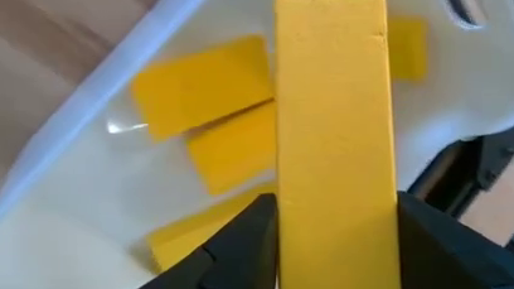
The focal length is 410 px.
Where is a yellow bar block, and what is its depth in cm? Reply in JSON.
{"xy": [338, 241], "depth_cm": 9.4}
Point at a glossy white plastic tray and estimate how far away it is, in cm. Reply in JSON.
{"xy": [101, 184], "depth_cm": 19.2}
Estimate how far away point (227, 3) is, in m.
0.187
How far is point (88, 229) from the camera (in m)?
0.197
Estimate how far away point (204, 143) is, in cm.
19.4
